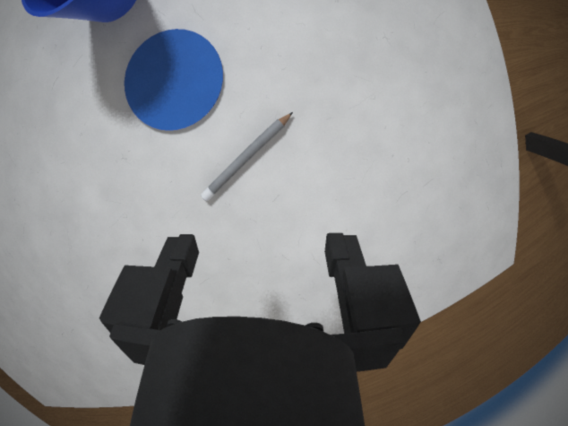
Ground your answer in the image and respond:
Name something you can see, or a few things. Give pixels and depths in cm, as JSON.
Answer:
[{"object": "pen", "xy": [245, 157], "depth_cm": 22.0}, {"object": "coaster", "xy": [173, 79], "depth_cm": 19.1}]

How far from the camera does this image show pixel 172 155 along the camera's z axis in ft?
0.72

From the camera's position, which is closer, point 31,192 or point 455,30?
point 455,30

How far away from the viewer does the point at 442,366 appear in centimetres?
168.6

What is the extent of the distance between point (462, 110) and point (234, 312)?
336mm

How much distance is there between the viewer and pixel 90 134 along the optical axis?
20.2 centimetres

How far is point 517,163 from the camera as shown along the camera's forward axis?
25.7 centimetres

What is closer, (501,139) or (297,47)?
(297,47)

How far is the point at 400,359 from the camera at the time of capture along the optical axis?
1522mm

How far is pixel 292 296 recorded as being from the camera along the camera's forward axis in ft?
0.97

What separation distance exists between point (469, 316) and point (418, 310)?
162.9 centimetres

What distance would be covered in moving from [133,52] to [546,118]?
1.78 meters

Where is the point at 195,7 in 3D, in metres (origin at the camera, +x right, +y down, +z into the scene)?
(-0.072, -0.168, 0.171)

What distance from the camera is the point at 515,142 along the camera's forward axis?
0.804ft

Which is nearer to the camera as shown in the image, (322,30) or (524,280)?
(322,30)

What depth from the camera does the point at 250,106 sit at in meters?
0.21

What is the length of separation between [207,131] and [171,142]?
0.03 m

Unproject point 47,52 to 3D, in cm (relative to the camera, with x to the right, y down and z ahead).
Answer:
(-22.9, -15.5, 16.0)
